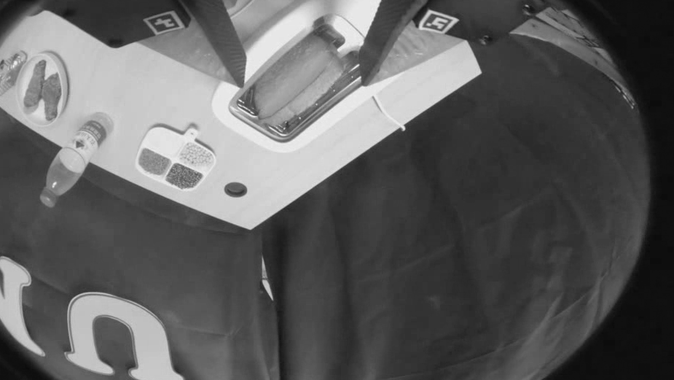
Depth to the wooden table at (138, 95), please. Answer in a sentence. The wooden table at (138, 95) appears at a camera distance of 26.4 centimeters.
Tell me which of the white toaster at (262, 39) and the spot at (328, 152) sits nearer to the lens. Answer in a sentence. From the camera's viewpoint, the closer of the white toaster at (262, 39) and the spot at (328, 152) is the white toaster at (262, 39).
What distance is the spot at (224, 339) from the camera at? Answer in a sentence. The z-distance from the camera to the spot at (224, 339) is 44.8 centimeters.
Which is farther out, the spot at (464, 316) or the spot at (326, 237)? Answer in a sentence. When the spot at (464, 316) and the spot at (326, 237) are compared by camera distance, the farther is the spot at (326, 237).
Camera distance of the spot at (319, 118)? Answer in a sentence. Seen from the camera, the spot at (319, 118) lies at a depth of 22.6 centimeters.
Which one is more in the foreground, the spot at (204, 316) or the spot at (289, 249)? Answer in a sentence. In the depth comparison of the spot at (204, 316) and the spot at (289, 249), the closer one is the spot at (204, 316).
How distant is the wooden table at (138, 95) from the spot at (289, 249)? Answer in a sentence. The spot at (289, 249) and the wooden table at (138, 95) sit about 62.0 centimeters from each other.
